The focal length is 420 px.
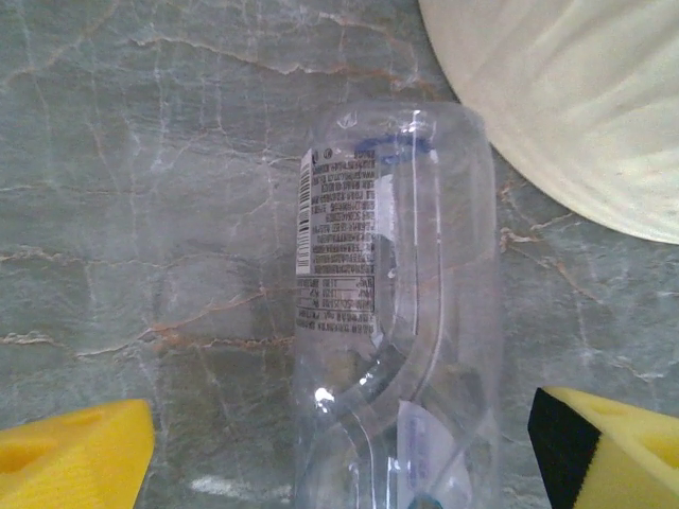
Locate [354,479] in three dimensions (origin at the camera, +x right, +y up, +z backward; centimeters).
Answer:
(0.5, -5.8, -10.7)

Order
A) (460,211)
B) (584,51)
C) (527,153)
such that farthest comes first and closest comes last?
(527,153) > (460,211) > (584,51)

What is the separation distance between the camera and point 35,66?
13.6 centimetres

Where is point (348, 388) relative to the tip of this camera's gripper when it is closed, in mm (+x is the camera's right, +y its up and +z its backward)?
(2, 1, -12)

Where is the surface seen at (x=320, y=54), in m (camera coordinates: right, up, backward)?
(-0.005, 0.072, -0.148)

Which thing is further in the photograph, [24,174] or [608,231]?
[608,231]

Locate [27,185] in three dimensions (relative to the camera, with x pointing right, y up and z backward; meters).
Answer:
(-0.100, 0.023, -0.134)

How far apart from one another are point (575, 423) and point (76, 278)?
0.466 ft

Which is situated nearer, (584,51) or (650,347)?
(584,51)

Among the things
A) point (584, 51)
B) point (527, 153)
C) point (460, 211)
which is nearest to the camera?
point (584, 51)

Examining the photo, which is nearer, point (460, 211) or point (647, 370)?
point (460, 211)

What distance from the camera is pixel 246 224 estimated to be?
14.1 cm

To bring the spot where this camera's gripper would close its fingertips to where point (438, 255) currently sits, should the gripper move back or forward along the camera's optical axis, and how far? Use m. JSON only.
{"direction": "forward", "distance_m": 0.018}

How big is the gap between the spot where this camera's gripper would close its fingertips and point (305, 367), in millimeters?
19

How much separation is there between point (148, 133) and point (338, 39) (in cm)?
7.4

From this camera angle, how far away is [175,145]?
140 mm

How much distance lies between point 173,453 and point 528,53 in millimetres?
158

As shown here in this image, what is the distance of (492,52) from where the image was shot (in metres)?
0.121

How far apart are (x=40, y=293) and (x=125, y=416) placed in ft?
0.239

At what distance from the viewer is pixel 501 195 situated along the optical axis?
0.151 meters

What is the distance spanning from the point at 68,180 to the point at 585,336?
188 millimetres

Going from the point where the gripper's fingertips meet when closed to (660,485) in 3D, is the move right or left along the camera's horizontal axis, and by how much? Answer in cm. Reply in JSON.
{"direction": "right", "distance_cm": 4.3}

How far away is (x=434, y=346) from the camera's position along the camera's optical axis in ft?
0.367

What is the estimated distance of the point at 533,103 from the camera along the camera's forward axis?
12.0 centimetres

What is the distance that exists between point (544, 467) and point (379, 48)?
138 millimetres

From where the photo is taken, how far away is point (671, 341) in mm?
156

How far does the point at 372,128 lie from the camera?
4.39 inches
